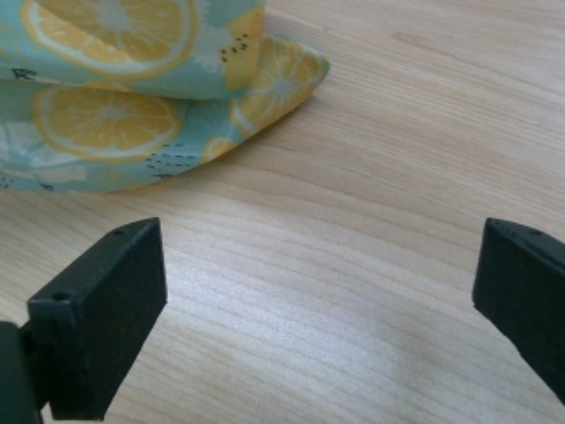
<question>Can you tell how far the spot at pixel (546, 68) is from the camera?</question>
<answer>18.4 cm</answer>
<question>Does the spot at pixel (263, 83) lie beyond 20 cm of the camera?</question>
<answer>No</answer>
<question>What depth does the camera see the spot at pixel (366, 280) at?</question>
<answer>14.0 cm</answer>
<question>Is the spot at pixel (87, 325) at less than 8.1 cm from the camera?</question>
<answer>Yes</answer>
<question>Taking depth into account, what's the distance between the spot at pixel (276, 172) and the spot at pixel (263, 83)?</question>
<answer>3.7 cm</answer>
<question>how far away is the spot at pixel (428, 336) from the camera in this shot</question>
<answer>12.9 cm</answer>
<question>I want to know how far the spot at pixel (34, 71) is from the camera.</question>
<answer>12.5 cm</answer>
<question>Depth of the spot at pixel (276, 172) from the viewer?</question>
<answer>16.5 cm</answer>
